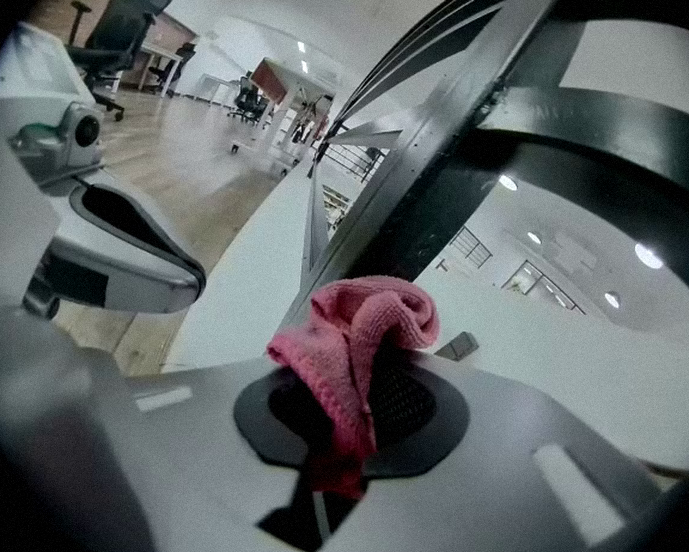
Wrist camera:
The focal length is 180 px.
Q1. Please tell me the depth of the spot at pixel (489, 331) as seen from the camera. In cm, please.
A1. 103.4

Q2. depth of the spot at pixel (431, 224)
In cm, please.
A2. 7.9

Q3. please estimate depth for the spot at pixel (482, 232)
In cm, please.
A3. 495.8

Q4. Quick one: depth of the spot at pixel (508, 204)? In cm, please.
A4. 404.3

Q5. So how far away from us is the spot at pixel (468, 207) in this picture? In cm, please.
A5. 7.2

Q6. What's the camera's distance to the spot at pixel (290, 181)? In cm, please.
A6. 94.0

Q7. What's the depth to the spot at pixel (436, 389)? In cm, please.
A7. 7.3

